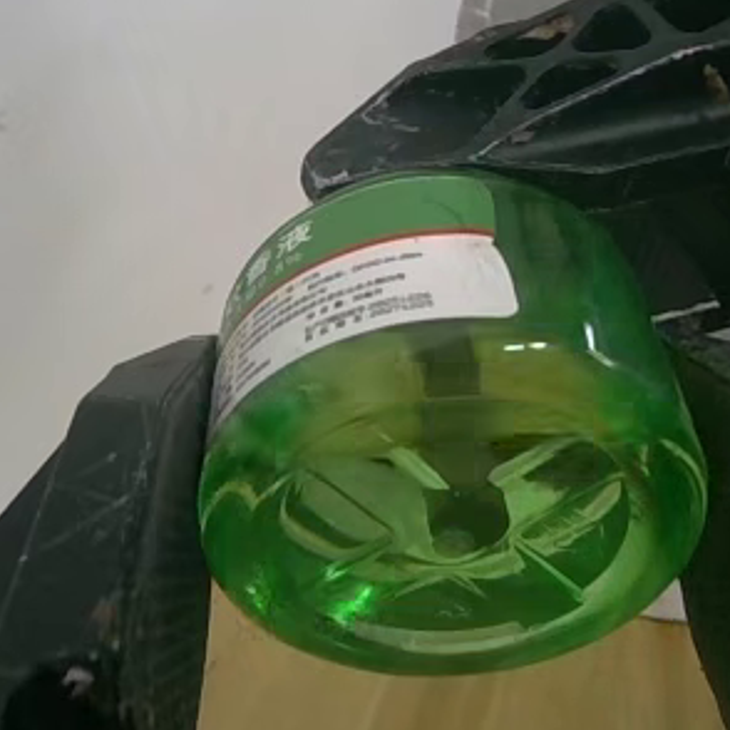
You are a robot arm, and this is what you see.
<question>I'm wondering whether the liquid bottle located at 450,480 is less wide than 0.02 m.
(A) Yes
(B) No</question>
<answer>(B) No</answer>
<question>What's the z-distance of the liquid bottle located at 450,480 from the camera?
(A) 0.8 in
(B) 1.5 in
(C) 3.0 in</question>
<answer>(C) 3.0 in</answer>
